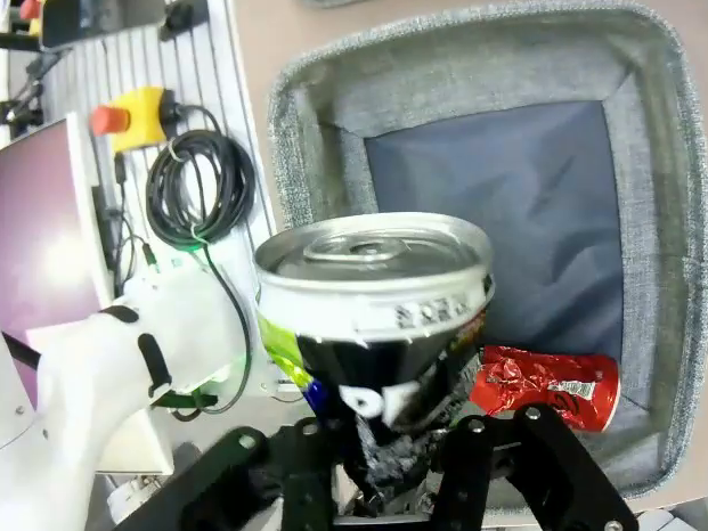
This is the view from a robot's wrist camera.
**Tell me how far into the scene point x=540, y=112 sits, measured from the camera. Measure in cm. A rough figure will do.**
23 centimeters

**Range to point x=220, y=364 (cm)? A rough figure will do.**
49 centimeters

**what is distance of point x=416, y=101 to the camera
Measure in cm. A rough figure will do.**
24 centimeters

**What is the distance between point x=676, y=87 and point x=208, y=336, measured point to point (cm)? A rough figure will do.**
48 centimeters

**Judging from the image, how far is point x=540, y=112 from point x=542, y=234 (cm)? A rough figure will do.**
8 centimeters

